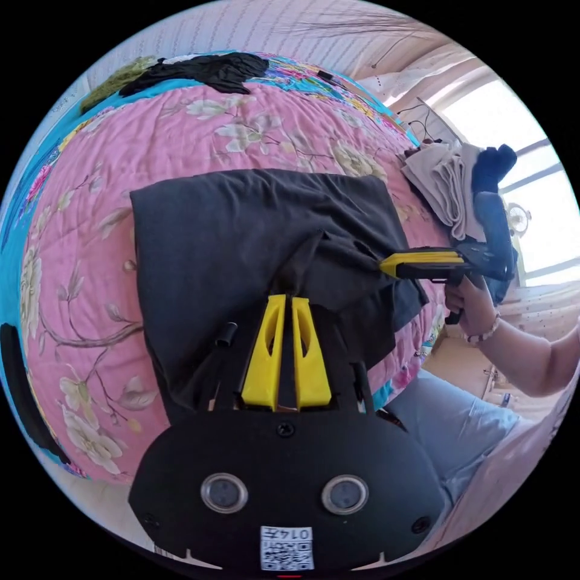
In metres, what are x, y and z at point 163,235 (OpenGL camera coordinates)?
(-0.127, 0.058, -0.132)

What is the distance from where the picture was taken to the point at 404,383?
0.26 meters

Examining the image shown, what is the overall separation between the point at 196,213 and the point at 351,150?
385mm

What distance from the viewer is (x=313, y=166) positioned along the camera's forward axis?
9.82 inches

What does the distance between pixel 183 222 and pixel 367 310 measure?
249 millimetres

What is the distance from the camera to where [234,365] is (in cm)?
7.1

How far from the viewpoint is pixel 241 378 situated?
0.07m

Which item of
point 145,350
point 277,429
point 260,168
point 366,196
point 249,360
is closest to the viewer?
point 277,429

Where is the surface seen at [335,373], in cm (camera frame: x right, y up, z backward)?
(1.9, -3.5, -7.0)

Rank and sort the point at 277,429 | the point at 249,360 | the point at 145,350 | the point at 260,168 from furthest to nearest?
the point at 260,168 → the point at 145,350 → the point at 249,360 → the point at 277,429

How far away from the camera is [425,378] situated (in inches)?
14.75

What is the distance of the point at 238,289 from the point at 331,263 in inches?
4.48

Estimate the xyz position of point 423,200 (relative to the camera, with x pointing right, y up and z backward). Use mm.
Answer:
(404, 292, -385)

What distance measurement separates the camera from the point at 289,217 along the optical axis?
0.20 m

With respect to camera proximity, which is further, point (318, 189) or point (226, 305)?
point (318, 189)

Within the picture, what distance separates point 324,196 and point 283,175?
0.221 ft

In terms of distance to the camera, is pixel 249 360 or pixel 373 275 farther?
pixel 373 275

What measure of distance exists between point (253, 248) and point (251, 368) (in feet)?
0.46

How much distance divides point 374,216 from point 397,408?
50.8cm

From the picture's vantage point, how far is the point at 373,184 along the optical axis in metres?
0.26

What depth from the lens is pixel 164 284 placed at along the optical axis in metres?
0.13

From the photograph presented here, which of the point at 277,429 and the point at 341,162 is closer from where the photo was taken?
the point at 277,429

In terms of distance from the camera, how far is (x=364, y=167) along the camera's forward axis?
30.6cm
